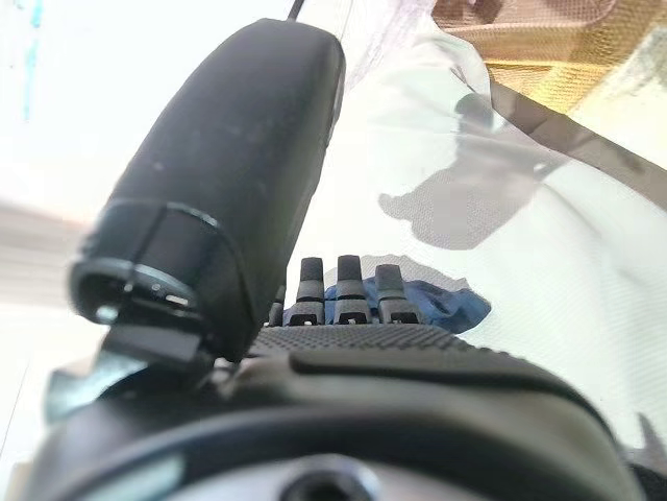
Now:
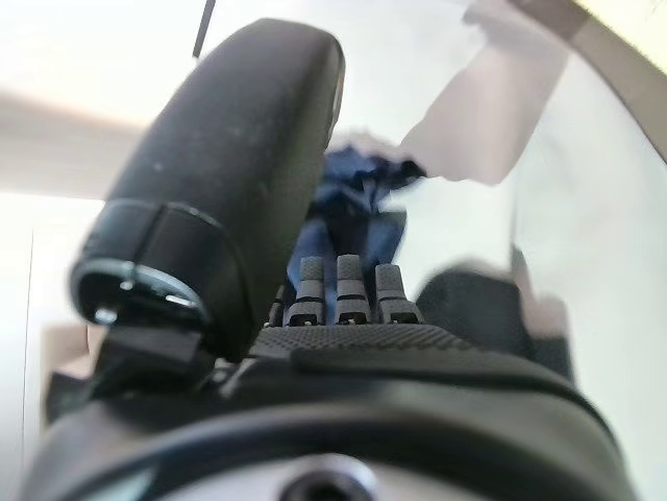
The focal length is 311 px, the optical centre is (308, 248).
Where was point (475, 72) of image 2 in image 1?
[527, 212]
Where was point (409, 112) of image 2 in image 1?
[459, 250]
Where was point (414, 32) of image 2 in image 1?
[448, 175]
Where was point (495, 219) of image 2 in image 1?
[608, 388]
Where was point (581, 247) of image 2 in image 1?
out of view
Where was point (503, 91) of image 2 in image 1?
[565, 232]
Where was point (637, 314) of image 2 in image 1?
out of view
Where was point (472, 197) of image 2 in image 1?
[568, 356]
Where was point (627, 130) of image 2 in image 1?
out of view
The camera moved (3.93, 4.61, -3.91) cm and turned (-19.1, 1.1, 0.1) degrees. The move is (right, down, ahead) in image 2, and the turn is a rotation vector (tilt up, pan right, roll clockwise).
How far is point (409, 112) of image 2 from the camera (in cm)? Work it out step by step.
Same point in image 1: (459, 250)
Lens distortion: small
Without the rotation = (459, 250) rotated by (19.1, -1.1, -0.1) degrees = (460, 143)
Shift in x = 460 - 409 = 51 px
Pixels from centre = 460 - 308 = 152 px
Depth = (focal length · move right - pixels from centre · move ahead) / shift = (311 · 3.93 - 152 · (-3.91)) / 51 = (1222.23 - (-594.32)) / 51 = 1816.55 / 51 = 35.6 cm
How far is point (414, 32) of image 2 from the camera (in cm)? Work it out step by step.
Same point in image 1: (448, 175)
Lens distortion: small
Without the rotation = (448, 175) rotated by (19.1, -1.1, -0.1) degrees = (461, 52)
Shift in x = 461 - 414 = 47 px
Pixels from centre = 461 - 308 = 153 px
Depth = (focal length · move right - pixels from centre · move ahead) / shift = (311 · 3.93 - 153 · (-3.91)) / 47 = (1222.23 - (-598.23)) / 47 = 1820.46 / 47 = 38.7 cm
